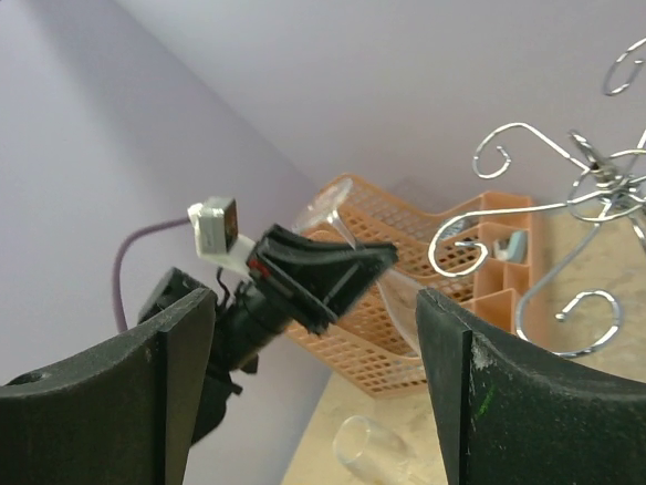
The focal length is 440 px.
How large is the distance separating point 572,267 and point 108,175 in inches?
31.61

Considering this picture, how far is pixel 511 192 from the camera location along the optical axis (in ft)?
2.616

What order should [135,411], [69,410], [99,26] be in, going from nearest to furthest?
[69,410]
[135,411]
[99,26]

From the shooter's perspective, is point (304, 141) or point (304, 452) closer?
point (304, 452)

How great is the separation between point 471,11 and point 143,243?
66.0 centimetres

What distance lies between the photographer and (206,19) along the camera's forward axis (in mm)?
797

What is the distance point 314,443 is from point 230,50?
0.777m

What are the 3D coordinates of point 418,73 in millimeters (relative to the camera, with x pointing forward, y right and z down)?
(695, 152, -268)

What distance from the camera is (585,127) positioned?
2.096 feet

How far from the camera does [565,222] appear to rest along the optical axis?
722 millimetres

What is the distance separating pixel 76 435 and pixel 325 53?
0.766 m

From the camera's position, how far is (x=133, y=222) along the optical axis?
2.645ft

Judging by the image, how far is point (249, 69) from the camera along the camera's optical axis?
0.850 metres

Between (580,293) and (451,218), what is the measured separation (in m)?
0.279

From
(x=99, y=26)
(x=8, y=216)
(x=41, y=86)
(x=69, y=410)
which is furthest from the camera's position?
(x=99, y=26)

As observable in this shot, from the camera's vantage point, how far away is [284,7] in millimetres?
706

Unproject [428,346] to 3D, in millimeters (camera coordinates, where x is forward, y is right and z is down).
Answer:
(134, 33, 32)

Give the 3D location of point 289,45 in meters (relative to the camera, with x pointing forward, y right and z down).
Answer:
(0.764, -0.059, -0.344)

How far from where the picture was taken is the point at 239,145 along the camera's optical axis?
0.961m

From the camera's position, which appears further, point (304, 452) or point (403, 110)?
point (304, 452)

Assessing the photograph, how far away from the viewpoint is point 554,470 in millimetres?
65

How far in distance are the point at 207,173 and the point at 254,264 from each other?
22.90 inches
